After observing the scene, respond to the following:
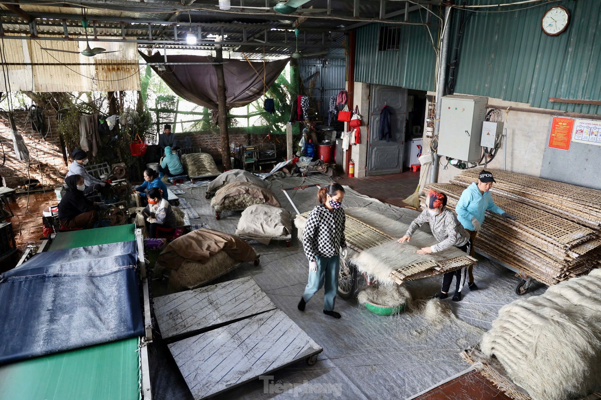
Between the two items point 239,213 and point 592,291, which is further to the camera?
point 239,213

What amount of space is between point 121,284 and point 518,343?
12.5 feet

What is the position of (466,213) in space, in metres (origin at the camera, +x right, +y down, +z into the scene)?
(2.27, 0.19, 5.51)

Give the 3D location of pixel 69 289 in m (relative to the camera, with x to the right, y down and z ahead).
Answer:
(-2.26, 0.88, 3.95)

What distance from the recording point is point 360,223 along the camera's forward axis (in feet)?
20.2

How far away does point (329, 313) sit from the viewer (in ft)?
17.1

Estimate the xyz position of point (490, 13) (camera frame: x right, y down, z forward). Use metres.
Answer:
(3.32, -3.27, 7.06)

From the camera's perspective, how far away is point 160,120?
44.5ft

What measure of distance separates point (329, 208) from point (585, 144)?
424 cm

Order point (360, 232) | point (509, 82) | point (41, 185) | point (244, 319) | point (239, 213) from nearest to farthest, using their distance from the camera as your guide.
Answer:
1. point (244, 319)
2. point (360, 232)
3. point (509, 82)
4. point (239, 213)
5. point (41, 185)

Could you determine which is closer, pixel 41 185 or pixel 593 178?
pixel 593 178

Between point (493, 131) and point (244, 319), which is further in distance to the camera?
point (493, 131)

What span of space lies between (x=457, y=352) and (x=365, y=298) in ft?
4.15

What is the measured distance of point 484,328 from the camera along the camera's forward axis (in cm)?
499

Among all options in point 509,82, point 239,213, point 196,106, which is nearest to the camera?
point 509,82

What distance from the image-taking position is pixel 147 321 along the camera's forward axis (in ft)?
12.6

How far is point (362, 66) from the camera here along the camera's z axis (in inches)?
440

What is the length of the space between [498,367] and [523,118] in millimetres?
4772

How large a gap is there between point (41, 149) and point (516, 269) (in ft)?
39.4

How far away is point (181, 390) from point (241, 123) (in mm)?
11645

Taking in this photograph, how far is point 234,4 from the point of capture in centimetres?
809

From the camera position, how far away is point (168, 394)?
4023 mm

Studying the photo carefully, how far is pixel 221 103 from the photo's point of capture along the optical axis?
477 inches
